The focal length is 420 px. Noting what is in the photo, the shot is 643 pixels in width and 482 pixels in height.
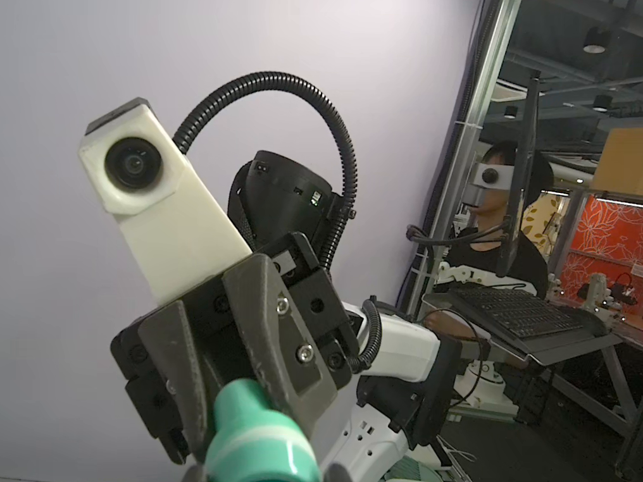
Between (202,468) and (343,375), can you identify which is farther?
(343,375)

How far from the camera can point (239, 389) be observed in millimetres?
119

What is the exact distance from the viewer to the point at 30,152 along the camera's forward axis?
0.56 m

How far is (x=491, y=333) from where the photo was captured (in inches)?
26.57

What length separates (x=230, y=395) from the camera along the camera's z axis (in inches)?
4.60

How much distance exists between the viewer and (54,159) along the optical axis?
22.34 inches

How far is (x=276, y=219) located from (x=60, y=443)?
2.138 ft

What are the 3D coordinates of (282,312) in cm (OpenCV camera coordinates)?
(-1.7, 2.8, 17.3)

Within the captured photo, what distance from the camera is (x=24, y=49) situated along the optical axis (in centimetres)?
53.1

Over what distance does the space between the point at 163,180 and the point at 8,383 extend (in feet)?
2.15

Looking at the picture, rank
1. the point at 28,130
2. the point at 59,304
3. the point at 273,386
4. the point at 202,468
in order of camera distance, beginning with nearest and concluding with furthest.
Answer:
the point at 202,468
the point at 273,386
the point at 28,130
the point at 59,304

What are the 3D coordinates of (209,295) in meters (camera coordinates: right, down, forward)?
(-0.051, 0.023, 0.183)

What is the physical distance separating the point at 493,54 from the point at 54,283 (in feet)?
2.47

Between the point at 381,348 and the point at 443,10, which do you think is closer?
the point at 381,348

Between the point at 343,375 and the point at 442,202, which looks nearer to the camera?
the point at 343,375

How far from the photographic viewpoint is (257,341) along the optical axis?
13.5 cm

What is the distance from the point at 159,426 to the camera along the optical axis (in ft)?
0.61

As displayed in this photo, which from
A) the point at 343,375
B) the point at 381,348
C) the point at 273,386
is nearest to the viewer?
the point at 273,386

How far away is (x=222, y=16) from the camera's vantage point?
1.951 feet

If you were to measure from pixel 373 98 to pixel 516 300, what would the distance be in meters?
0.44

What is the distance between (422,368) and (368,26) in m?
0.47

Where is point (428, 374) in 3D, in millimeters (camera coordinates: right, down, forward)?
(112, 137, 480)

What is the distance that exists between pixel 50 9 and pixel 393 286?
25.65 inches
